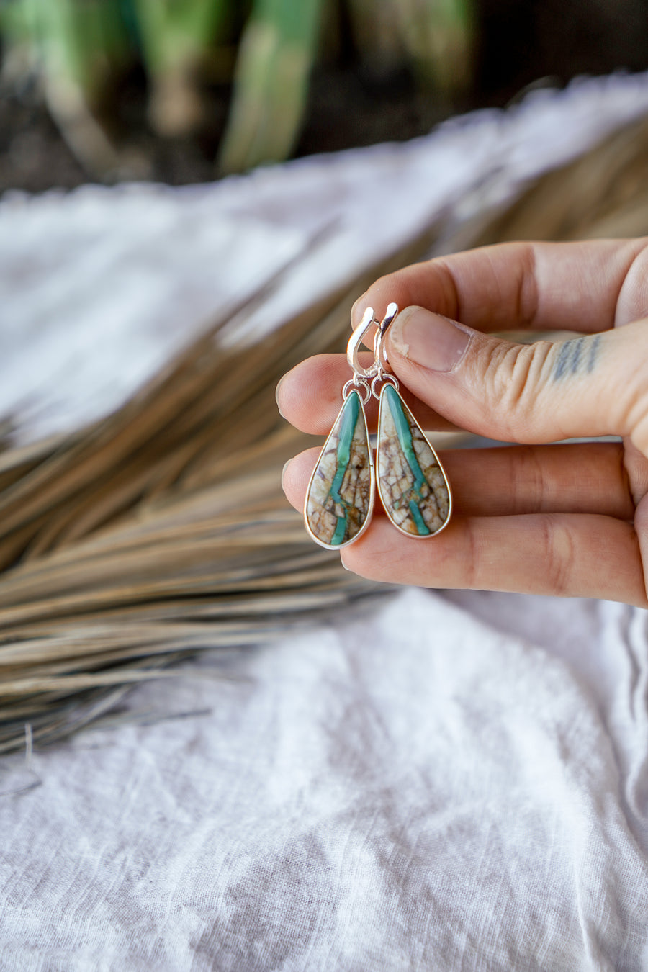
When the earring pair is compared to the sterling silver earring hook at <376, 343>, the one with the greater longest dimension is the earring pair.
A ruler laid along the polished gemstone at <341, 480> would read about 0.030 meters.
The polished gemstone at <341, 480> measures 0.012 meters across.
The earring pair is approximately 0.023 meters in width.
